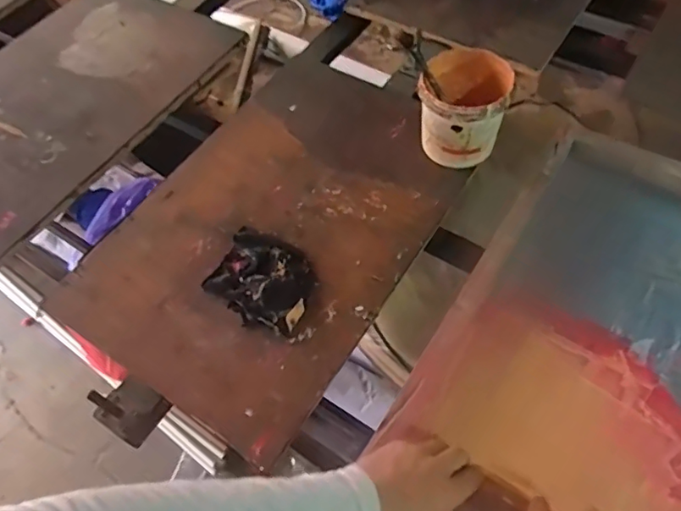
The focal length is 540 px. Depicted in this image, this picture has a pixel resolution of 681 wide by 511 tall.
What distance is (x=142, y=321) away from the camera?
2.286 ft

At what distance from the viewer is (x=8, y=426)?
5.230 feet

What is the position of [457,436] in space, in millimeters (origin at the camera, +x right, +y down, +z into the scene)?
(132, 204, 610)

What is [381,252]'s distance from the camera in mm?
757

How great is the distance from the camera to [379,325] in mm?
1233

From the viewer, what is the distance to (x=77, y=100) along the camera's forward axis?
97.1 centimetres

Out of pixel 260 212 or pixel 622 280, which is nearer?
pixel 622 280

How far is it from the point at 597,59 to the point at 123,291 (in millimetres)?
1013

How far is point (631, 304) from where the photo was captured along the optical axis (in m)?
0.684

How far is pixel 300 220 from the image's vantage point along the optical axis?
0.790m

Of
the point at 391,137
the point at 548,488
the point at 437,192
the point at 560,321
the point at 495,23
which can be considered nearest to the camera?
the point at 548,488

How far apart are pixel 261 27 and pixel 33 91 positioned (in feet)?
4.819

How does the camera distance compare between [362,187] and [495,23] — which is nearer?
[362,187]

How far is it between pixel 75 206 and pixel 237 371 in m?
1.314

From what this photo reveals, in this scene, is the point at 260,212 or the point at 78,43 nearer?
the point at 260,212

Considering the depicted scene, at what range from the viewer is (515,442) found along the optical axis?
61.4 centimetres

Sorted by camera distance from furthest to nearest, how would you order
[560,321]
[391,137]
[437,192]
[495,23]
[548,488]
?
[495,23], [391,137], [437,192], [560,321], [548,488]

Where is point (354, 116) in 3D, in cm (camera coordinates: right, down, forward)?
(2.4, -23.9, 92.8)

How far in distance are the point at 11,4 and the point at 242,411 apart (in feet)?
3.619

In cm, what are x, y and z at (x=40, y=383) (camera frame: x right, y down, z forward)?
(-89.4, 38.2, 161.1)

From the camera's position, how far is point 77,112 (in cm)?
97.8

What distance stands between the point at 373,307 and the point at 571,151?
1.301 feet

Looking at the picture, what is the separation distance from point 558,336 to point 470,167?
0.280 metres
